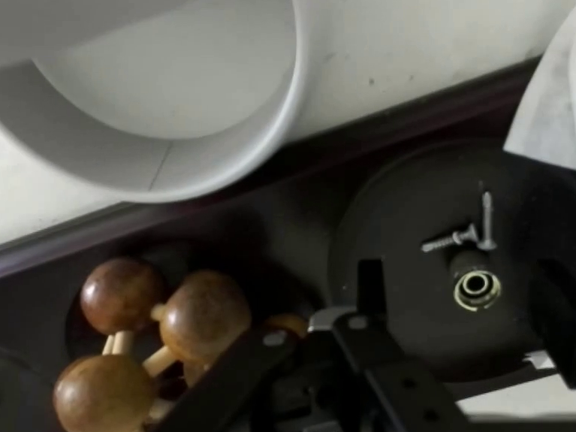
If the wooden ball model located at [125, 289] is struck on the side facing toward the small silver screw located at [485, 244], which way does it get knocked from the camera's view, left or right?
Answer:
Left.
A vertical line sweeps across the photo from right to left. Which does it reach last, the wooden ball model or the small silver screw located at [485, 244]?
Answer:
The wooden ball model.
